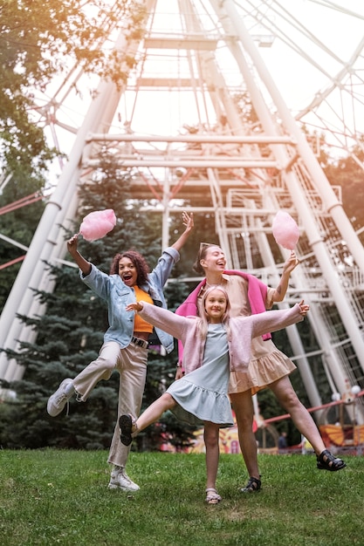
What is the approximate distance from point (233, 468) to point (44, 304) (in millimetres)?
10032

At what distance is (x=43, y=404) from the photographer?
45.9 ft

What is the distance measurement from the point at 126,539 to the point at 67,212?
13654mm

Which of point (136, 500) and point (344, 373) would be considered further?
point (344, 373)

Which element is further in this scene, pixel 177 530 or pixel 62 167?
pixel 62 167

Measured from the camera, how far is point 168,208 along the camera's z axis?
63.6 feet

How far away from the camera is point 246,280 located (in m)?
5.79

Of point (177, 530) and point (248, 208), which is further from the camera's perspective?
point (248, 208)

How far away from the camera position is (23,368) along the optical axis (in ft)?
50.5

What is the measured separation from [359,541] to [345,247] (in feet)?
68.4

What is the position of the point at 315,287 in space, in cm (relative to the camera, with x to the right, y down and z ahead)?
(335, 36, 2009)

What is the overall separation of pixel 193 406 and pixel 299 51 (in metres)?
13.9

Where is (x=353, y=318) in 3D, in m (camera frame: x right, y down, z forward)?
(3.52, 0.94, 16.47)

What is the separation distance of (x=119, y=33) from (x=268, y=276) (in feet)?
26.1

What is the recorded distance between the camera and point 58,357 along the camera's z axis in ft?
47.6

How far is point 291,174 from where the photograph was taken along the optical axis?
18312mm

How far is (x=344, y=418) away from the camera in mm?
17594

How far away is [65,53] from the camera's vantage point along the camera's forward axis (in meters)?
9.19

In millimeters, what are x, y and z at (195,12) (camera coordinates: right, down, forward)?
(335, -6670, 20484)

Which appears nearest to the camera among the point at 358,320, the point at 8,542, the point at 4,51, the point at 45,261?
the point at 8,542

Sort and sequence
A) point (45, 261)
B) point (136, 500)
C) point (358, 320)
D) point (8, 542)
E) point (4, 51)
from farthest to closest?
point (358, 320), point (45, 261), point (4, 51), point (136, 500), point (8, 542)

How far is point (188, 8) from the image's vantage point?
20.6m

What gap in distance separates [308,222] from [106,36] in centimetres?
882
